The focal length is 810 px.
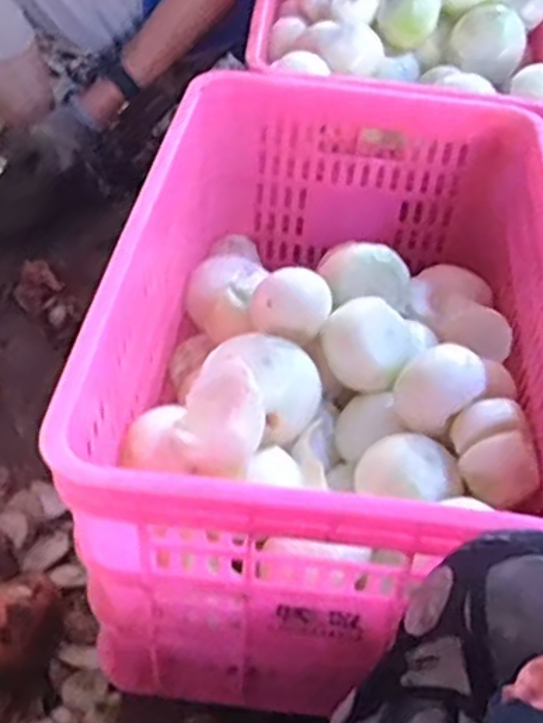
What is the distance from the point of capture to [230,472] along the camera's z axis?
57.7cm

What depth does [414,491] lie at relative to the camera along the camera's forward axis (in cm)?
59.8

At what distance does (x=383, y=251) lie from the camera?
0.746 meters

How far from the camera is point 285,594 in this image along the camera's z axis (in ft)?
1.792

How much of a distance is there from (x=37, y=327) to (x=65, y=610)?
0.441 metres

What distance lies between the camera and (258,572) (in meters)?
0.534

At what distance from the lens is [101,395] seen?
0.568m

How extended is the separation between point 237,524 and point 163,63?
0.897 m

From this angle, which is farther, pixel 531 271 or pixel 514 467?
pixel 531 271

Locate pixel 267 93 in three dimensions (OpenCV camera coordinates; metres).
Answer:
(-0.004, -0.273, 0.818)

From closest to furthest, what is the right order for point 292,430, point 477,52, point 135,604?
point 135,604 → point 292,430 → point 477,52

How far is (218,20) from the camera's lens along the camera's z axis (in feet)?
3.719

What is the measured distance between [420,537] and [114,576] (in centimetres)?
21.3

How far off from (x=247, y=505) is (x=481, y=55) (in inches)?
28.57

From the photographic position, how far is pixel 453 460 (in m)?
0.624

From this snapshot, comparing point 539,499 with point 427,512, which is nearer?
point 427,512

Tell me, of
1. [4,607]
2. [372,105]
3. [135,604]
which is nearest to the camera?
[135,604]

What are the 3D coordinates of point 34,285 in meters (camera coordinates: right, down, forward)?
(-0.338, -0.109, 1.168)

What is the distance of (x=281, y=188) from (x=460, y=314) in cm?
27.0

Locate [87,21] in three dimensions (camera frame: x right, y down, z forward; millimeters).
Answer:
(-254, -471, 1123)

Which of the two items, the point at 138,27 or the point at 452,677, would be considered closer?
the point at 452,677

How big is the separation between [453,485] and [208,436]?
0.184 meters

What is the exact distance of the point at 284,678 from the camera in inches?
25.00
